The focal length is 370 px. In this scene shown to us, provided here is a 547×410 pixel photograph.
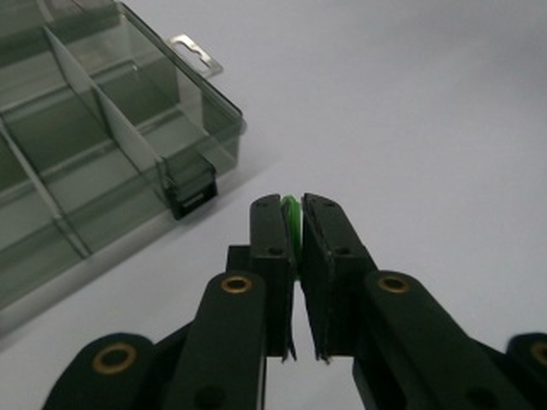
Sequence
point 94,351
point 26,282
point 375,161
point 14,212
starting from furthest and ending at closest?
point 375,161 > point 14,212 > point 26,282 > point 94,351

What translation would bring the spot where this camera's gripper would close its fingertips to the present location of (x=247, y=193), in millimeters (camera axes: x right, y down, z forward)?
(-19, -14, 97)

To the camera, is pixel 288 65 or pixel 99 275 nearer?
pixel 99 275

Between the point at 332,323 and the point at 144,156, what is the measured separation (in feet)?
0.452

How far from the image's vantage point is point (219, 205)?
0.205 m

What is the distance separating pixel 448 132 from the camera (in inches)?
10.10

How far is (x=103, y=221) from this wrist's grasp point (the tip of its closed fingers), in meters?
0.095

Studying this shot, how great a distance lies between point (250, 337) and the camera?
5.6 centimetres

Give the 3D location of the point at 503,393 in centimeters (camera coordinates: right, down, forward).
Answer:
(2.9, 2.4, 4.8)

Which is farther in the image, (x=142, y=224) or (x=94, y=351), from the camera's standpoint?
(x=142, y=224)

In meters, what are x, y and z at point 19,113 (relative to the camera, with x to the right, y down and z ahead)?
(-0.159, -0.057, 0.223)

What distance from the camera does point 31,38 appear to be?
20.8cm

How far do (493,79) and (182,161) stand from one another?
10.07 inches

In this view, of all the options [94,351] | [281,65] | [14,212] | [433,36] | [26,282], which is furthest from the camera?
[433,36]

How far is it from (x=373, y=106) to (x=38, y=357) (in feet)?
0.798

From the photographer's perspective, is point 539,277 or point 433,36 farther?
point 433,36

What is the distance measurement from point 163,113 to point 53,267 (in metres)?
0.116

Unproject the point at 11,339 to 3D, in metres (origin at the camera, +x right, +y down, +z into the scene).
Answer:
(-0.115, 0.059, 0.156)

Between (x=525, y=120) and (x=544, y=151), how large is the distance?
1.10 inches

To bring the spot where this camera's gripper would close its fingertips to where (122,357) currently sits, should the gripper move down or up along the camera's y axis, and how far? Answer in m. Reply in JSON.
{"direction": "down", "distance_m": 0.016}

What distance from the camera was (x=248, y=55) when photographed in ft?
0.913

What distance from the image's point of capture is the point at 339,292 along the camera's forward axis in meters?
0.077

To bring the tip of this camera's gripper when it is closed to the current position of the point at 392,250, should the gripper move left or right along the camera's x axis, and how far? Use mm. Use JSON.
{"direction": "right", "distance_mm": 60}

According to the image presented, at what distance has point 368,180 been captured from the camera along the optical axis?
226 millimetres

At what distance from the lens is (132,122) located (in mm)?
221

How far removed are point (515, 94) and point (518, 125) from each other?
0.111 feet

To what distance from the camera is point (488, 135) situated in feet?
0.849
